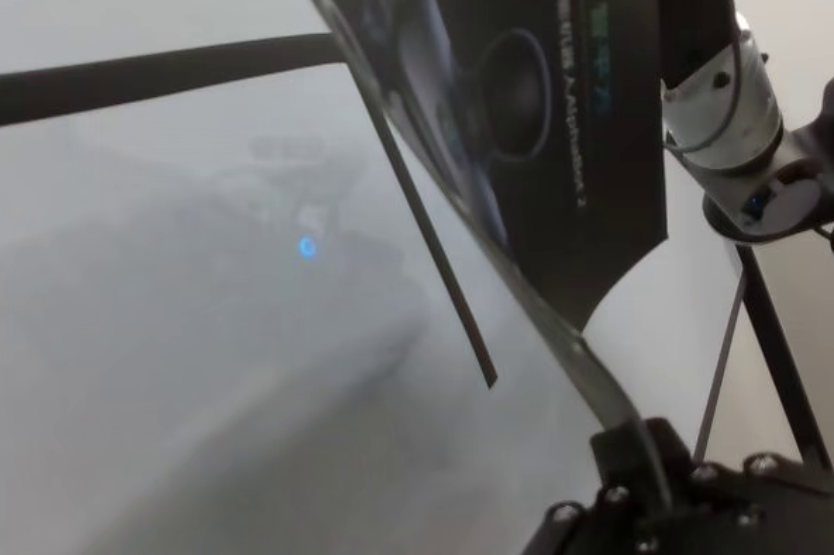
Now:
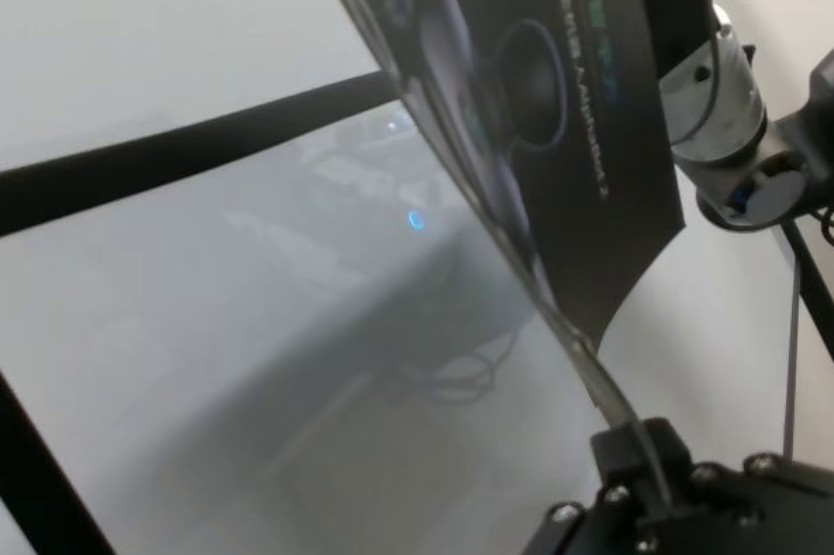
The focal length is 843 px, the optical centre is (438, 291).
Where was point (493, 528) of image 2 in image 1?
[355, 481]
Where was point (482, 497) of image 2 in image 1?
[347, 450]
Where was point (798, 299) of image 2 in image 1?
[739, 304]
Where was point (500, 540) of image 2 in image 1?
[361, 493]
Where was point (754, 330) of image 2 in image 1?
[682, 323]
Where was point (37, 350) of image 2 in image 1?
out of view
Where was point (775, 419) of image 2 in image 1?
[691, 410]
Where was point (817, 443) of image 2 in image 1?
[735, 438]
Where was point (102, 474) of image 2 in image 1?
out of view
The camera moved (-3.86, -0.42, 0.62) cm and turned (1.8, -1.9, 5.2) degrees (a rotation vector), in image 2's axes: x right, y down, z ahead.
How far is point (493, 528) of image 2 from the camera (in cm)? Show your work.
Match in image 1: (355, 481)
Lens distortion: small
Corrected for the turn = (355, 481) rotated by (-1.8, 1.9, -5.2) degrees = (401, 514)
Shift in x = 401 − 493 = -92 px
Pixels from centre = 401 − 438 = -37 px
Depth = (focal length × move right − pixels from centre × move ahead) / shift = (843 × (-3.86) − (-37) × 0.62) / (-92) = (-3253.98 − (-22.94)) / (-92) = -3231.04 / (-92) = 35.1 cm
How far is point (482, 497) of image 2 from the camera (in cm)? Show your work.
Match in image 1: (347, 450)
Lens distortion: small
Corrected for the turn = (347, 450) rotated by (-1.8, 1.9, -5.2) degrees = (391, 483)
Shift in x = 391 − 482 = -91 px
Pixels from centre = 391 − 438 = -47 px
Depth = (focal length × move right − pixels from centre × move ahead) / shift = (843 × (-3.86) − (-47) × 0.62) / (-91) = (-3253.98 − (-29.14)) / (-91) = -3224.84 / (-91) = 35.4 cm
